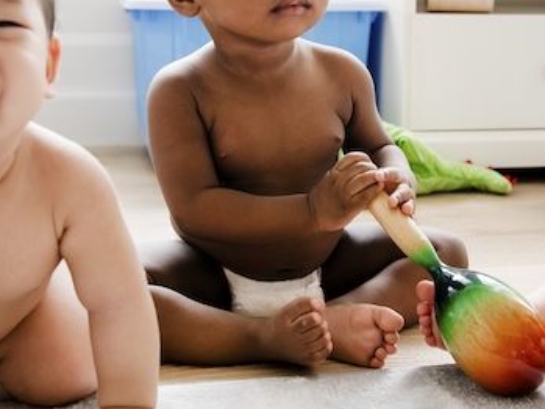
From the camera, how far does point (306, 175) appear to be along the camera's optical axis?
1.03 meters

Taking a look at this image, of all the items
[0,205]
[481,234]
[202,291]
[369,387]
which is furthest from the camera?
[481,234]

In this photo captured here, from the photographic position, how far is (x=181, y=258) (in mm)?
1037

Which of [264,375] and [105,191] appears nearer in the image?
[105,191]

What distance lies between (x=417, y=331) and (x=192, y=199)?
25cm

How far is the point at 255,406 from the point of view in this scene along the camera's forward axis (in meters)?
0.83

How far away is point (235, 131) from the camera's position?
1.01m

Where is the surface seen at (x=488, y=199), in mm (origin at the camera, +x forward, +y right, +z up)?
(1631, 326, 8)

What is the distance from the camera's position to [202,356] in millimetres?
956

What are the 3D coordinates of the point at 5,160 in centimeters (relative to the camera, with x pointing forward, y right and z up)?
(73, -18, 3)

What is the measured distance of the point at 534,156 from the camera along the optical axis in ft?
5.84

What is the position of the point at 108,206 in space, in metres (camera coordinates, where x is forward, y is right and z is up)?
(0.77, -0.11, 0.00)

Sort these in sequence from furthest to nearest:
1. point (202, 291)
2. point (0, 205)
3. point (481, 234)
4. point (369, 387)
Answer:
point (481, 234) → point (202, 291) → point (369, 387) → point (0, 205)

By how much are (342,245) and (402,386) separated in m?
0.23

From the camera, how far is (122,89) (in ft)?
7.02

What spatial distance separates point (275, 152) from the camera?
1.01 metres

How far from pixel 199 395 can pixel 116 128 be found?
4.42ft

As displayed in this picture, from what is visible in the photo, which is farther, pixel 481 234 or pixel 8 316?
pixel 481 234

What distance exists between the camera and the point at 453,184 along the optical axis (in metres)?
1.66

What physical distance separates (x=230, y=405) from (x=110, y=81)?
1.38 meters

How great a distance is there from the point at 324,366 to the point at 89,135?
1.30 m

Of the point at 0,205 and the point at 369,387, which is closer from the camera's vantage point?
the point at 0,205

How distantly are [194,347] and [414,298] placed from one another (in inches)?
8.8
